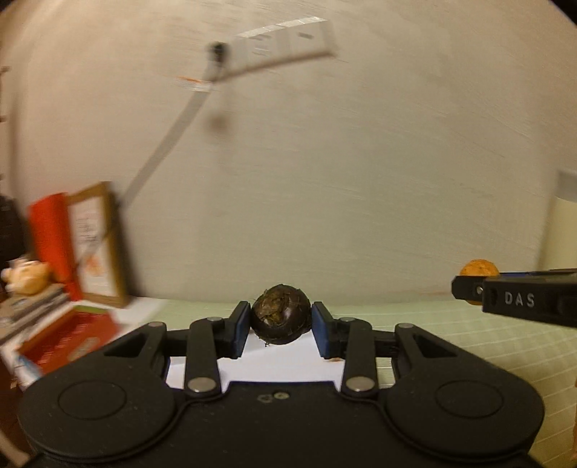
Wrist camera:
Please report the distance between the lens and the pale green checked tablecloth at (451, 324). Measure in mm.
376

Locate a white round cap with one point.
no white round cap visible

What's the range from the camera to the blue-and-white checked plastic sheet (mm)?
no blue-and-white checked plastic sheet in this image

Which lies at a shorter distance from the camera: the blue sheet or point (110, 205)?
no blue sheet visible

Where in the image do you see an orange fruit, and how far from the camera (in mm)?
(478, 268), 176 millimeters

